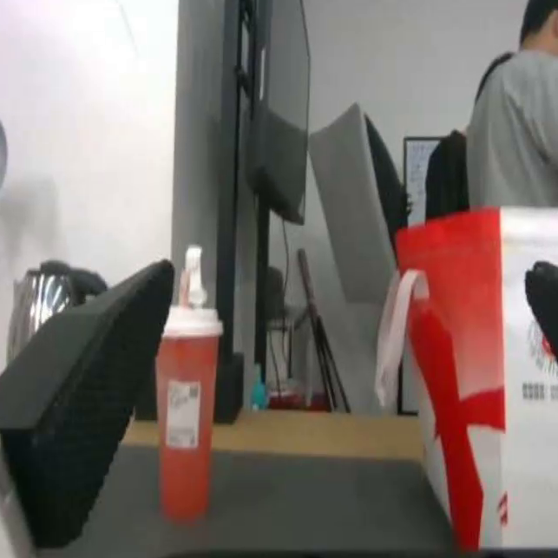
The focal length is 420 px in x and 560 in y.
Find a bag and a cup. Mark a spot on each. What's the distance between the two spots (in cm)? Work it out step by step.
Bag: pixel (522, 470), depth ≈ 37.3 cm
Cup: pixel (187, 355), depth ≈ 49.6 cm
Difference across the image ≈ 34.0 cm
Depth difference = 49.6 - 37.3 = 12.3 cm
Total distance = √(difference across the image² + depth difference²) = √(34.0² + 12.3²) = 36.2 cm
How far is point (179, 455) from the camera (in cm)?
50.4
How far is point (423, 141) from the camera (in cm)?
277.0
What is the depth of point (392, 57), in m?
3.150
